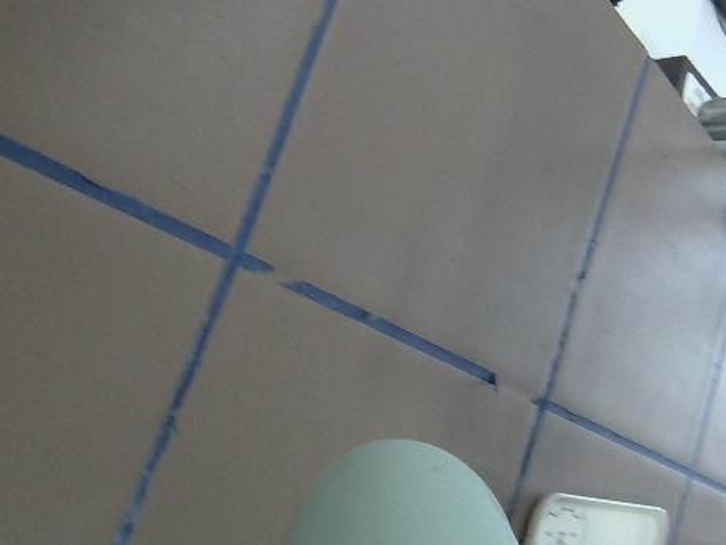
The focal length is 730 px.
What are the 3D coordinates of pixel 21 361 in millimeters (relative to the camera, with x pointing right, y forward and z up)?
(-195, 414, -51)

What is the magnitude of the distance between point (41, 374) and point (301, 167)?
0.225 metres

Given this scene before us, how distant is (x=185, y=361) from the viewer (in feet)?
1.582

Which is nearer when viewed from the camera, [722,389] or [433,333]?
[433,333]

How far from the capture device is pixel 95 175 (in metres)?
0.435

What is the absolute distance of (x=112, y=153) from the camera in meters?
0.440

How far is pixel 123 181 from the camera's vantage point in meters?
0.446

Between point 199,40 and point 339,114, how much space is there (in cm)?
12.2

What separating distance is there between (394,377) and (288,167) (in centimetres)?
20.2

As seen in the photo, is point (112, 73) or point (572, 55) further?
point (572, 55)

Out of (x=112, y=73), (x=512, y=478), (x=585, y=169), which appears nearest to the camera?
(x=112, y=73)

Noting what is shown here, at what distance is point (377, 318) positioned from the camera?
595 millimetres

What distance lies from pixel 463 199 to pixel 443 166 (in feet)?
0.133

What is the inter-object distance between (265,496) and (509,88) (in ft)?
1.381

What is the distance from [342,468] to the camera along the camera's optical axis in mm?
180

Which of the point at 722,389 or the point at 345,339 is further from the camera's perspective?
the point at 722,389

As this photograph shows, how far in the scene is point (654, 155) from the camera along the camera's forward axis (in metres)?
0.872

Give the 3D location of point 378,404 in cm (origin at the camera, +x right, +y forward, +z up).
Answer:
(1.3, 60.4, -10.9)

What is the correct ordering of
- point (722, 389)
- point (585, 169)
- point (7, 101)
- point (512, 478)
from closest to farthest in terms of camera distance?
point (7, 101), point (512, 478), point (585, 169), point (722, 389)

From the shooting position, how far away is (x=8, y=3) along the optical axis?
39.3cm

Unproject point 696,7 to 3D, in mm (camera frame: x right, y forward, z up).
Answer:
(550, 1216, 437)

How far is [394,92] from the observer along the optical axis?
0.587 meters

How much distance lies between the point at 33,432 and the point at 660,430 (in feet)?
2.600
